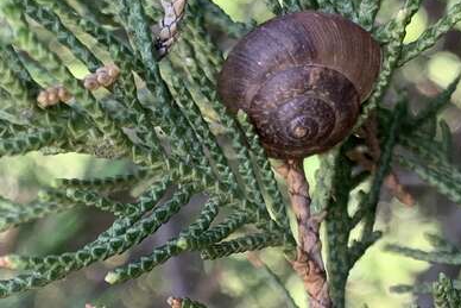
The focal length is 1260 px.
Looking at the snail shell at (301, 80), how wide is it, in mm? 21 mm.
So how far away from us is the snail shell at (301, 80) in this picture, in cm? 16.8 cm.
